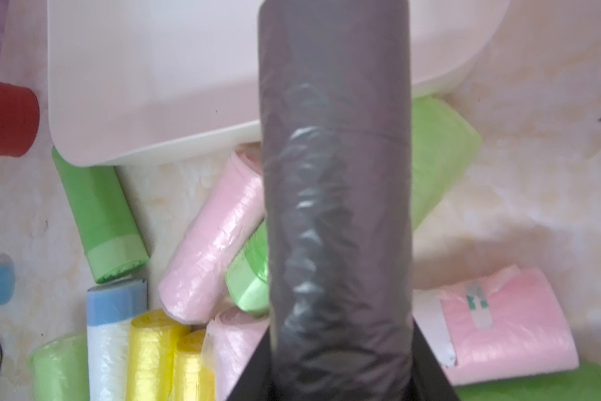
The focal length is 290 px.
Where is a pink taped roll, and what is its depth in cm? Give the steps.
Pixel: (190, 288)
Opposite edges: (176, 320), (258, 156)
Span in pixels = sqrt((258 - 176)^2 + (320 - 156)^2) = 183 px
True span: about 14.1 cm
Distance from the camera = focal length * true span / span in pixels = 290 * 14.1 / 183 = 22.3 cm
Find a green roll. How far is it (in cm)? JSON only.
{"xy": [110, 234], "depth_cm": 28.2}
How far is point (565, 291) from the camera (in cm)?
18.9
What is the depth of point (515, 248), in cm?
20.0
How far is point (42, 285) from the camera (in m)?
0.36
